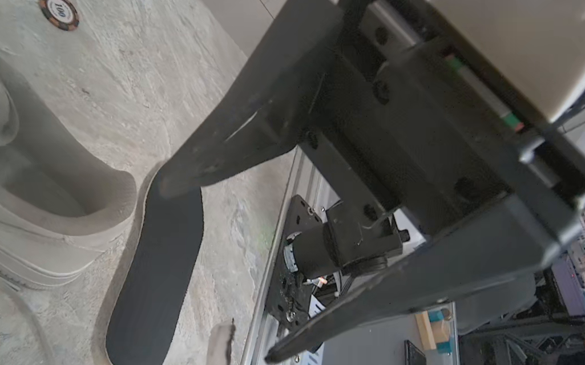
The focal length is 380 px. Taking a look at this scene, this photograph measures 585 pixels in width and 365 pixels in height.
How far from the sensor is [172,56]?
50.3 centimetres

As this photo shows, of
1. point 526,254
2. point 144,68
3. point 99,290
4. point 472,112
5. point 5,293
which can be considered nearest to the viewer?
point 526,254

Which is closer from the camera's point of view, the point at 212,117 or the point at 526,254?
the point at 526,254

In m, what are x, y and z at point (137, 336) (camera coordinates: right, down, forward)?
(-0.133, 0.125, 0.298)

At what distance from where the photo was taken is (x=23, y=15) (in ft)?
1.13

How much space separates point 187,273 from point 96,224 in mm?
167

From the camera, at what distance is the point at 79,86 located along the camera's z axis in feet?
1.20

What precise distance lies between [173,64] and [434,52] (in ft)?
1.38

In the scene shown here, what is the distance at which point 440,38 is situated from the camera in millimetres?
147

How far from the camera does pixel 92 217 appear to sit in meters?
0.22

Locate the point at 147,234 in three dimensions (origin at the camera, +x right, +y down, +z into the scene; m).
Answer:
(-0.144, 0.048, 0.357)

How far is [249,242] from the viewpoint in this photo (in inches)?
19.06

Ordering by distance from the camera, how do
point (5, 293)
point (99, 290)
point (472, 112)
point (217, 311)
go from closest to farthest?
1. point (472, 112)
2. point (5, 293)
3. point (99, 290)
4. point (217, 311)

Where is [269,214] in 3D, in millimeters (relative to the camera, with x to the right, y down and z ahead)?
(-36, 45, 540)

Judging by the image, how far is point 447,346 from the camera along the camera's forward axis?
805mm

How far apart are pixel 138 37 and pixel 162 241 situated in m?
0.24

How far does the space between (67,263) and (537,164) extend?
247 millimetres

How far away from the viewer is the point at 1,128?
0.619ft

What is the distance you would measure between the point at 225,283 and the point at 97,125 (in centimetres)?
20.9

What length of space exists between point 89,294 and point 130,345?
53 millimetres

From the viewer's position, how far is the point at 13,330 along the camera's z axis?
0.756 feet

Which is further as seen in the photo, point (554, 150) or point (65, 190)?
point (65, 190)
